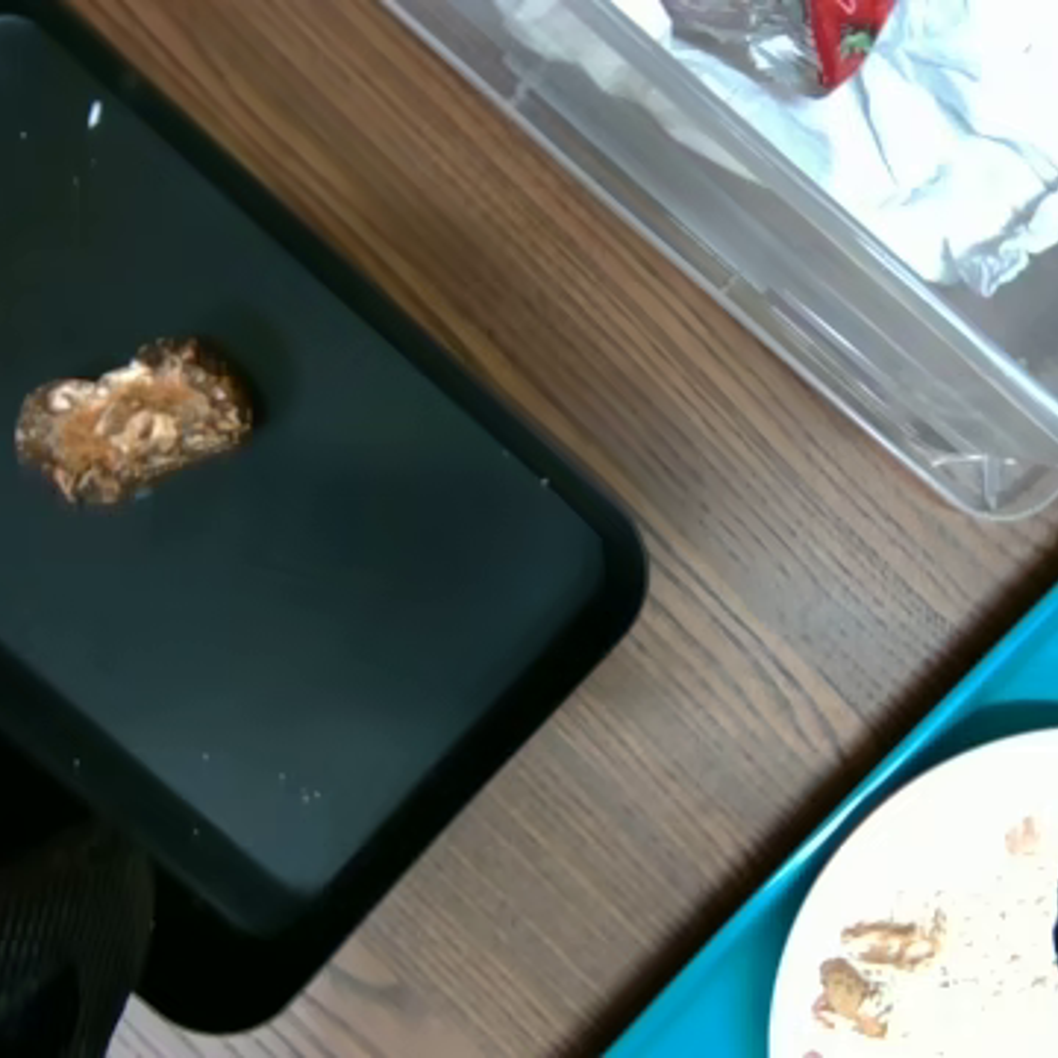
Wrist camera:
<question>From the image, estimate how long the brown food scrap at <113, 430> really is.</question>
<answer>6.5 cm</answer>
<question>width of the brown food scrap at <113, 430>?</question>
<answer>3.3 cm</answer>
